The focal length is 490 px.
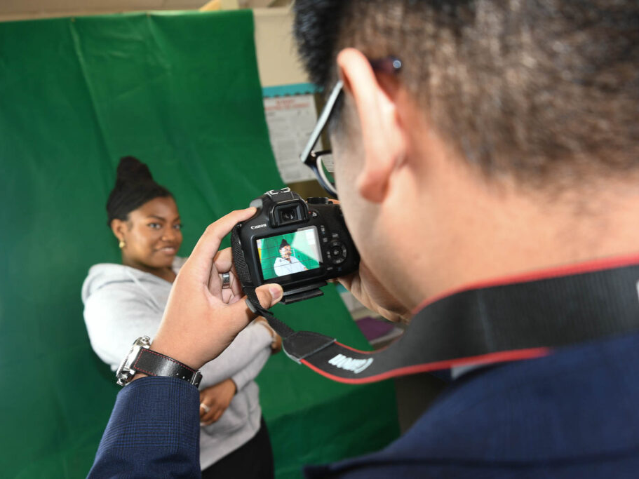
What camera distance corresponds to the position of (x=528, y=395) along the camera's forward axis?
0.29m

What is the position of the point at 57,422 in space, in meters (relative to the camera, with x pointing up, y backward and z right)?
(-0.50, -1.33, -0.71)

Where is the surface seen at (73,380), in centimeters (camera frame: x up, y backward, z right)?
(-40, -138, -70)

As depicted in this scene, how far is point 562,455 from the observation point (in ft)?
0.88

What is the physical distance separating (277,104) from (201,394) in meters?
1.22

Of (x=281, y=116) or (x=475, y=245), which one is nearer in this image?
(x=475, y=245)

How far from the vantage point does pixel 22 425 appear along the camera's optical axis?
1.27 metres

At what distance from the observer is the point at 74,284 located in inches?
57.0

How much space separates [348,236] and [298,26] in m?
0.38

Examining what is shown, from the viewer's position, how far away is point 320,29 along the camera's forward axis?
40 cm

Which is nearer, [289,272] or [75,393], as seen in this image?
[289,272]

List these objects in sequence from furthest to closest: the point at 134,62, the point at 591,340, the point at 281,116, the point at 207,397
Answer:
the point at 281,116 > the point at 134,62 > the point at 207,397 > the point at 591,340

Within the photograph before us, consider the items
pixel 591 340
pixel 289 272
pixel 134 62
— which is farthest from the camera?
pixel 134 62

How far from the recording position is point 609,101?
0.29 metres

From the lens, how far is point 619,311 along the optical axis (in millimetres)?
285

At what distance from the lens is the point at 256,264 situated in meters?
0.68

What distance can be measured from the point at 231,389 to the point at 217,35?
1.26m

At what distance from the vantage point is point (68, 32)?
1494 mm

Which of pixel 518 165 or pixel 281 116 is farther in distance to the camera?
pixel 281 116

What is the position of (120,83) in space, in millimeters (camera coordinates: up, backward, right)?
(509, -1596, -649)

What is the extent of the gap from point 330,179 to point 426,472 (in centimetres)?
38

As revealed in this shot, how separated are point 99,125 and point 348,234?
116cm

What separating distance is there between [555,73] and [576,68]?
1cm
